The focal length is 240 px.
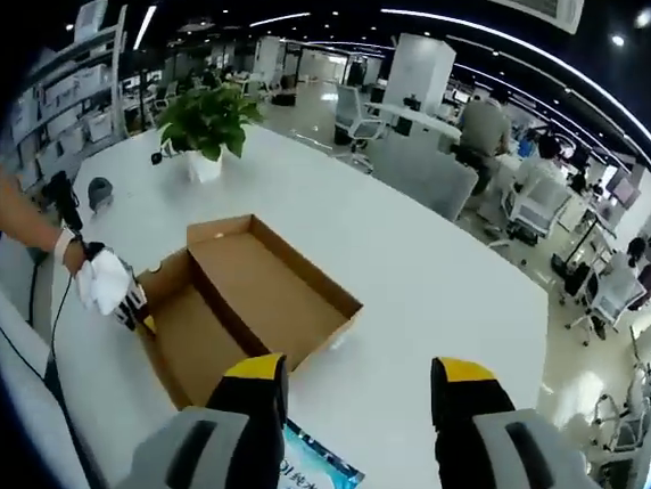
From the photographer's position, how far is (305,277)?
0.43 metres

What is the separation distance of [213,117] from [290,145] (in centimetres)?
52.4

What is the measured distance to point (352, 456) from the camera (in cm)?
25.3

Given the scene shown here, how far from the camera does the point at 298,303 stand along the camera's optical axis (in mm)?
382

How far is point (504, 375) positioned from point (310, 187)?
77.5cm

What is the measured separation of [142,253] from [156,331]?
23.5cm

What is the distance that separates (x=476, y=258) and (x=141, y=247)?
95.8 cm

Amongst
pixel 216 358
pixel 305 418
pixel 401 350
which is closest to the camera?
pixel 305 418

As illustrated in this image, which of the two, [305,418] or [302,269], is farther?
[302,269]

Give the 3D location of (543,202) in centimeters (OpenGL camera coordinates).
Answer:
(182.9, 38.9, -138.9)

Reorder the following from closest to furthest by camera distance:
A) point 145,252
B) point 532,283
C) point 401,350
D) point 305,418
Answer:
1. point 305,418
2. point 401,350
3. point 145,252
4. point 532,283

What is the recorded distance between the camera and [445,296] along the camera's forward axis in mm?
511

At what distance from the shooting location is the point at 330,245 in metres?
0.59

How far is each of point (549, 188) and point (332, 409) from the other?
220.3 cm

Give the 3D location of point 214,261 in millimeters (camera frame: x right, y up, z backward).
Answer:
(-194, -28, -387)

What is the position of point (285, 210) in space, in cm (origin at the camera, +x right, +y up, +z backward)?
(-11.5, 9.7, -67.1)

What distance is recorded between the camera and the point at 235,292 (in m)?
0.35

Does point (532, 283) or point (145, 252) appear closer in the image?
point (145, 252)

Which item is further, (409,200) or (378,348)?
(409,200)

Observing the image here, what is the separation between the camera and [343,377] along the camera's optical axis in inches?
13.98

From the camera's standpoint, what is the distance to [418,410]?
0.31 meters

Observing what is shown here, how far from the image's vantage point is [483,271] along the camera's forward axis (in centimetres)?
60.0

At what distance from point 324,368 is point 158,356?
0.990ft
